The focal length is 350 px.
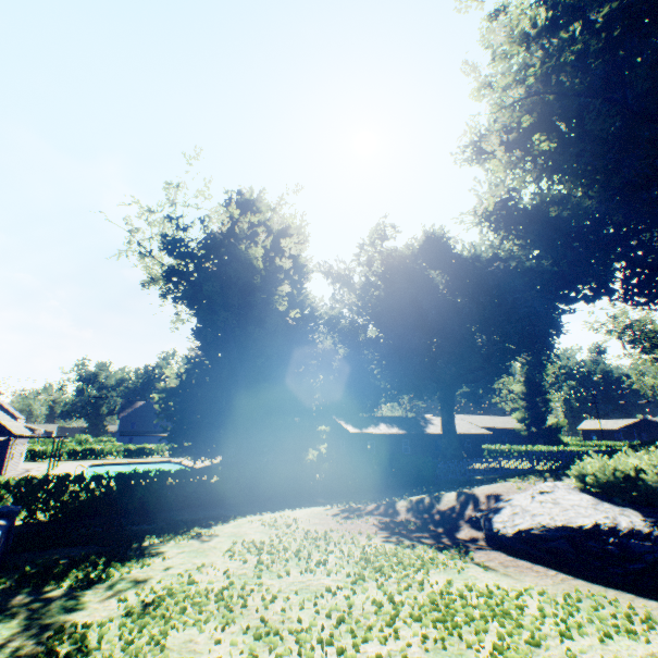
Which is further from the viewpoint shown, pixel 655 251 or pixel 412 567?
pixel 655 251

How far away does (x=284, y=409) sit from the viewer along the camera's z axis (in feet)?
85.1

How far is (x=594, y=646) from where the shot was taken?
4545 millimetres

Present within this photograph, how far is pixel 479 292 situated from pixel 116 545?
110 ft

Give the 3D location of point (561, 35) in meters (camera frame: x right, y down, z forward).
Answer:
(10.79, -13.64, 16.02)

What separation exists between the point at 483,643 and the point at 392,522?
259 inches

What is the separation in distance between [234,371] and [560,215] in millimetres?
23769

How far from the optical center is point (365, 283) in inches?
1617

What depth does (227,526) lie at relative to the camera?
10.5 metres

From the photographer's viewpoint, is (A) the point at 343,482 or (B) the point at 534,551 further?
(A) the point at 343,482

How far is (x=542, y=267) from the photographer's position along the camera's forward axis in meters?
25.1

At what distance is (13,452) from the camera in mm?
32947

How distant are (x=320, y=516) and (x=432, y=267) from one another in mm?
30022

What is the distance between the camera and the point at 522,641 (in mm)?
4658

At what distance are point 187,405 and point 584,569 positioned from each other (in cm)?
2384

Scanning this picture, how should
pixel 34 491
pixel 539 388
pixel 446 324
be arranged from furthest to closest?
pixel 539 388
pixel 446 324
pixel 34 491

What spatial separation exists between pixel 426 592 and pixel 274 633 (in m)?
2.78

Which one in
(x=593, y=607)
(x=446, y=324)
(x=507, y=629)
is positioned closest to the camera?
(x=507, y=629)

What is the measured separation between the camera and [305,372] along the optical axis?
28827 mm

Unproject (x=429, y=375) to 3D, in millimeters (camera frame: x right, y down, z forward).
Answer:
(10835, 5050, 37953)

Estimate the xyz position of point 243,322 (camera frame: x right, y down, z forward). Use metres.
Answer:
(-6.73, -0.53, 27.13)

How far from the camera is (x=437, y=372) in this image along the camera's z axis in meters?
42.7

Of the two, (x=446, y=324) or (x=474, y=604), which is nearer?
(x=474, y=604)
